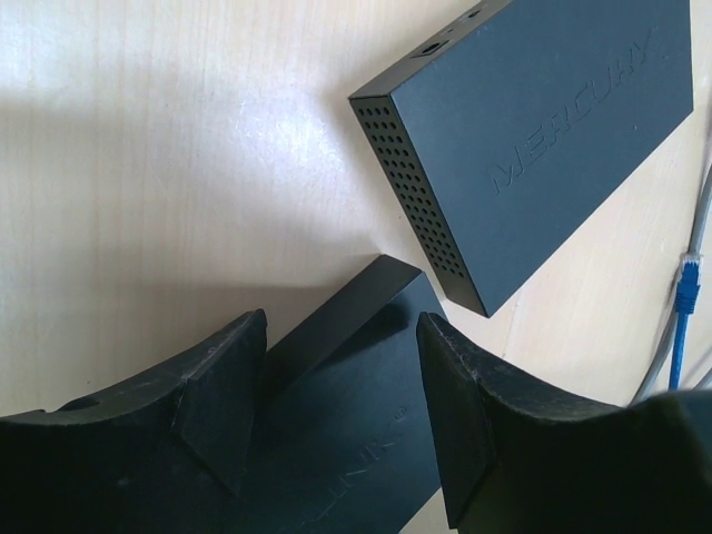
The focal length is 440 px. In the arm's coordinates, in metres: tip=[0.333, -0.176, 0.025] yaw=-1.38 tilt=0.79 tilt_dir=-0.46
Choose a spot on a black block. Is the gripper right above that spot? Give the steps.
Black block: pixel (515, 119)
Going straight down, the gripper lands at: (342, 320)
Offset right in the picture ~ 0.065 m
Offset up in the picture ~ 0.066 m
Picture right, in the arm's axes = (cos(yaw), sin(yaw)) = (cos(-1.38), sin(-1.38)) = (0.190, -0.982)
Picture up, in the arm's axes = (-sin(yaw), cos(yaw)) = (0.982, 0.190)
Move = offset right * picture right + offset up * picture up = 0.065 * (0.190, -0.982) + 0.066 * (0.982, 0.190) = (0.077, -0.051) m
Target = tip + move = (0.333, -0.176) + (0.077, -0.051) = (0.410, -0.227) m
Length of the move = sqrt(0.077**2 + (-0.051)**2) = 0.092 m
Lined up (within 0.02 m)? 0.092 >= 0.02, so no
